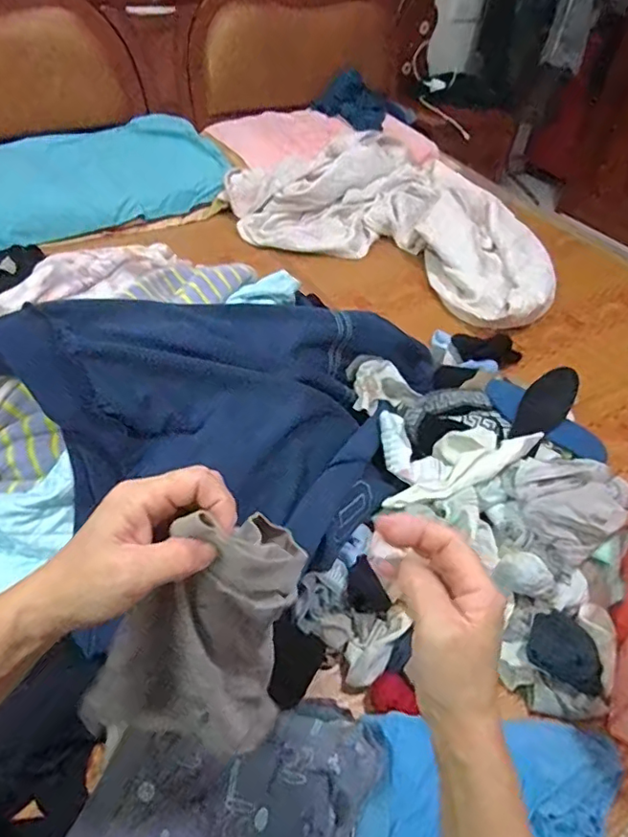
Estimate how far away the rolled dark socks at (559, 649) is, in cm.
66.6
